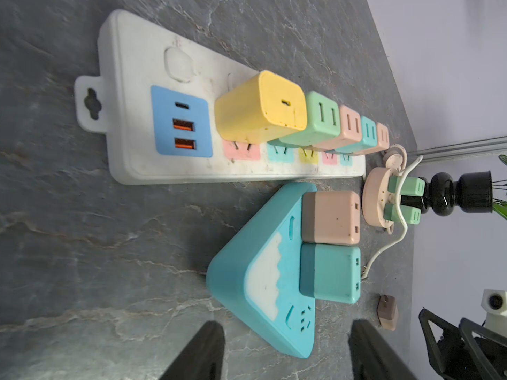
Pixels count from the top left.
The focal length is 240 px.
(1) Starting at the camera, which would the arm touch after the longer straight move, the teal plug at (331, 274) or the long white power strip?
Solution: the teal plug
(2) If I stand where the camera is, which way do I move my hand to go from the long white power strip to the bare three-hole outlet, right or left?
Solution: right
(3) With 12 o'clock as straight ahead, which is closer to the direction of the long white power strip for a viewer in front of the camera looking back at it: 3 o'clock or 9 o'clock?
Solution: 3 o'clock
(4) Rebuilding this photo as paper cutout layers, should the pinkish-brown plug at (331, 218) be placed behind the long white power strip?
Solution: yes
